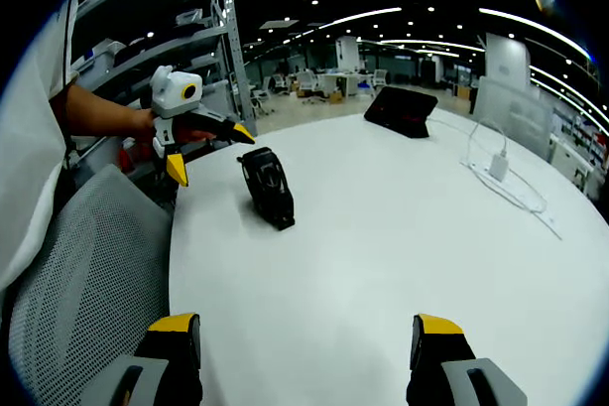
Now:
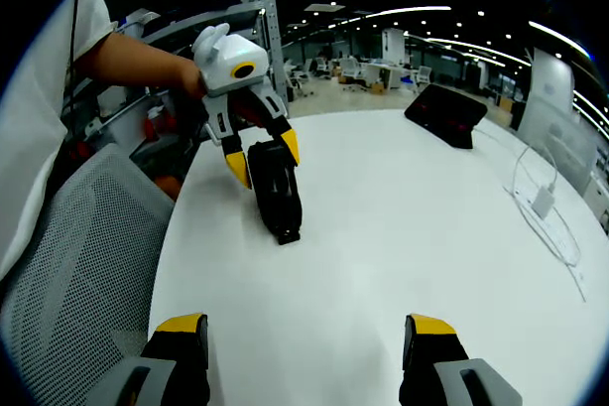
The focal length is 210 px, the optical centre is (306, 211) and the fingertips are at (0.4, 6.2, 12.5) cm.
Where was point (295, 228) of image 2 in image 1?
[290, 214]
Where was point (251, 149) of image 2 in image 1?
[244, 156]
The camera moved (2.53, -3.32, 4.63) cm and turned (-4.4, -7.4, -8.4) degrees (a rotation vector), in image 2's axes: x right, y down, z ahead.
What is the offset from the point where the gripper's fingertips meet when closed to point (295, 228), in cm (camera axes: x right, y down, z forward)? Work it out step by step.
Match in image 1: (290, 214)
Lens distortion: small
Corrected for the turn = (290, 214) rotated by (4.4, 7.4, 8.4) degrees = (318, 198)
Shift in y = 198 - 228 = -30 px
Pixels from centre = 198 - 211 = -13 px
Depth = (focal length * move down - pixels from centre * move ahead) / shift = (210 * (-3.32) - (-13) * 4.63) / (-30) = (-697.2 - (-60.19)) / (-30) = -637.01 / (-30) = 21.2 cm
Right of the camera = (x - centre x) * depth / focal length = (295 - 306) * 21.2 / 210 = -1.1 cm
Down from the camera = (y - centre y) * depth / focal length = (228 - 211) * 21.2 / 210 = 1.7 cm
Offset = (right, down, depth) - fingertips = (-1.1, 1.7, 21.2) - (0.4, 6.2, 12.5) = (-1.5, -4.5, 8.7) cm
Between the fingers? no
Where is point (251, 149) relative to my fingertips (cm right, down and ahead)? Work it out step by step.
Match in image 1: (244, 156)
Lens distortion: small
Corrected for the turn = (244, 156) rotated by (4.4, 7.4, 8.4) degrees = (281, 134)
Shift in x = 281 - 251 = 30 px
Pixels from centre = 281 - 306 = -25 px
Depth = (focal length * move right - pixels from centre * move ahead) / shift = (210 * 2.53 - (-25) * 4.63) / 30 = (531.3 - (-115.75)) / 30 = 647.05 / 30 = 21.6 cm
Right of the camera: about -6.0 cm
Down from the camera: about -6.8 cm
Offset = (right, down, depth) - fingertips = (-6.0, -6.8, 21.6) - (0.4, 6.2, 12.5) = (-6.4, -13.0, 9.1) cm
Between the fingers? no
